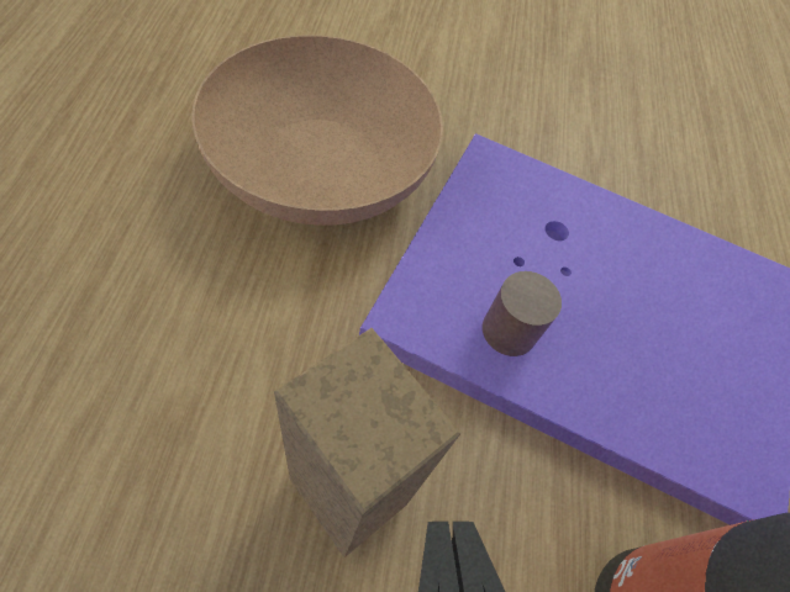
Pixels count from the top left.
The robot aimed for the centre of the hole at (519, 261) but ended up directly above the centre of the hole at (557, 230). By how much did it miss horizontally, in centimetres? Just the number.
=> 3
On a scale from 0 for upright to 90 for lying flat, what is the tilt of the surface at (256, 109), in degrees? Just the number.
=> 54
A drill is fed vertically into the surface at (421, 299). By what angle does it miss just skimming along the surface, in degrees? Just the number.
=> 90
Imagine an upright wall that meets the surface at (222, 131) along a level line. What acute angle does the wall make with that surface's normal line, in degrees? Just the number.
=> 45
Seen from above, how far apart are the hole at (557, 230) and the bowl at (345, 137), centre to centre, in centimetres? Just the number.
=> 14
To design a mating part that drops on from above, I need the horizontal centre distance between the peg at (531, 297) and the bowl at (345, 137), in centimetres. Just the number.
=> 14
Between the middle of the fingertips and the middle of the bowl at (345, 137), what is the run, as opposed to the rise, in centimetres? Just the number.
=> 22
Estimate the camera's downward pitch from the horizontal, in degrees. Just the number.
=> 59
